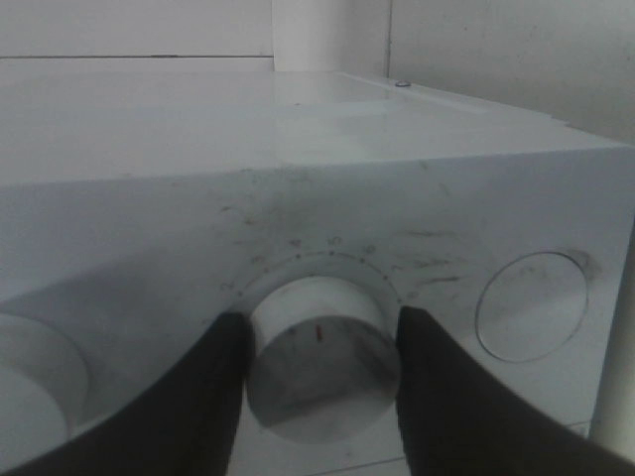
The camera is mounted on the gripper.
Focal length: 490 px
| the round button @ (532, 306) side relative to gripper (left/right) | right |
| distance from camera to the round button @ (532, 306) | 0.141 m |
